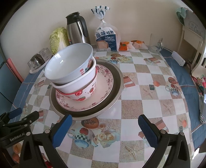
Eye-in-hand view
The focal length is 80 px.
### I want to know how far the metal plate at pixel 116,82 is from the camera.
211 mm

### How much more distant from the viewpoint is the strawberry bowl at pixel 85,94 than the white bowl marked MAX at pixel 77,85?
33 mm

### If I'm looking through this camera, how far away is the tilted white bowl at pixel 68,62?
172 mm

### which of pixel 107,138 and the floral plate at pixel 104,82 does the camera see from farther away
The floral plate at pixel 104,82

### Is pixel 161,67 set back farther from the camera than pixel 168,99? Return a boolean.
True

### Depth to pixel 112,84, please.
203 mm

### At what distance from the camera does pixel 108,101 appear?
179 mm

